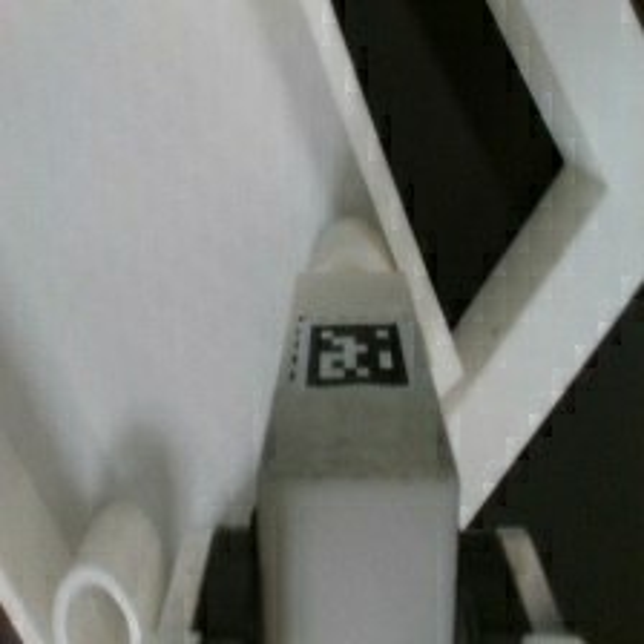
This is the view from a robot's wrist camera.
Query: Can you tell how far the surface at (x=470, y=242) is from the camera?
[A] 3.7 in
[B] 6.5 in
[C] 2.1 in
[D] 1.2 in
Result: B
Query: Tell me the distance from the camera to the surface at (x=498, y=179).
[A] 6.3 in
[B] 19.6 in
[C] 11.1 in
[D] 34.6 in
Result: A
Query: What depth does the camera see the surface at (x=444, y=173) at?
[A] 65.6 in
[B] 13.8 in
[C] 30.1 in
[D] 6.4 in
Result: D
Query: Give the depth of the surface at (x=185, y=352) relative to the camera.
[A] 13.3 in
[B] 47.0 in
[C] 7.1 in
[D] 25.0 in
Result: C
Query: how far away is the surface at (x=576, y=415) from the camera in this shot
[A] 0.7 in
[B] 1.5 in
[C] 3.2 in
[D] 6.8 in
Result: D
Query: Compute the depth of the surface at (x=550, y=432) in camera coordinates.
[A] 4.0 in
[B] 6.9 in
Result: B
